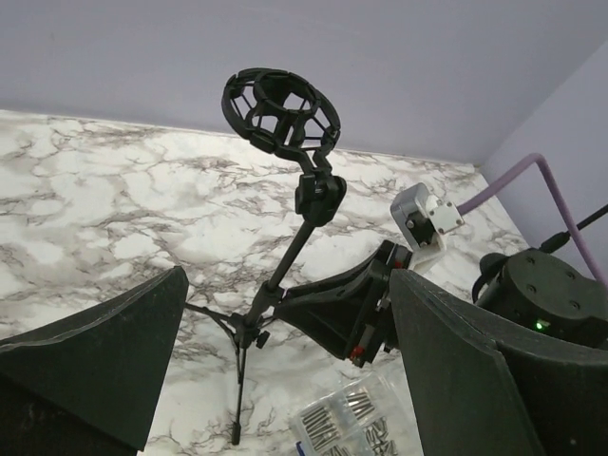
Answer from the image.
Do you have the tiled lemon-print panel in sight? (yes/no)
no

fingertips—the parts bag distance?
38.6 cm

